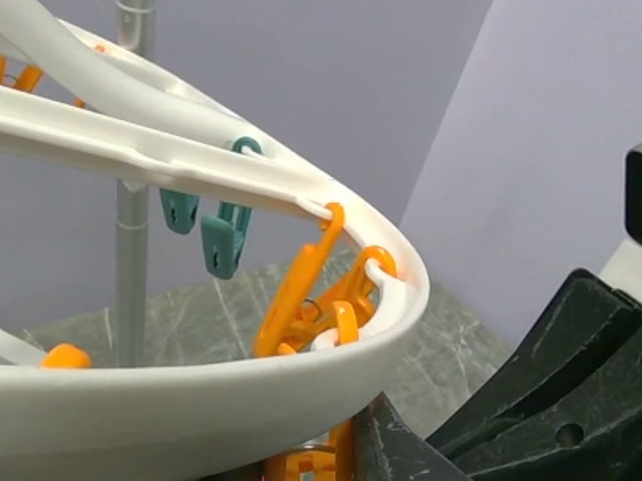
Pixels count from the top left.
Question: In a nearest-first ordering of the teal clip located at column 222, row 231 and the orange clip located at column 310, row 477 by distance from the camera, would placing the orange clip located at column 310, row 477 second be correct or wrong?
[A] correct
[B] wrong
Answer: B

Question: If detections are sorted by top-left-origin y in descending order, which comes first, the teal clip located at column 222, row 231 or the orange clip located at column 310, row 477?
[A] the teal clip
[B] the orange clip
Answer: B

